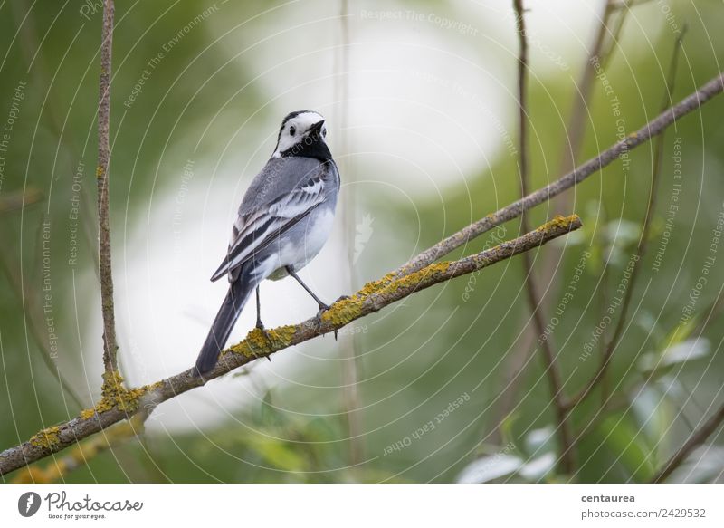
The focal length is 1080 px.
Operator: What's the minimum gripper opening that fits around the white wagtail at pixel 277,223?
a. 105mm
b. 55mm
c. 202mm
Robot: b.
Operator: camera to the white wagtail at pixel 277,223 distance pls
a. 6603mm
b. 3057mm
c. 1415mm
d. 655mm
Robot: d.
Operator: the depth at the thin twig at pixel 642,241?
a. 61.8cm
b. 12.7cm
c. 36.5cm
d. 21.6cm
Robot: a.
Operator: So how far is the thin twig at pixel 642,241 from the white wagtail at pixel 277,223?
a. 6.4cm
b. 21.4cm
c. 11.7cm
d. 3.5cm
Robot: b.
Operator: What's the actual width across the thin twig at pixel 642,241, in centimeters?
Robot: 0.5cm
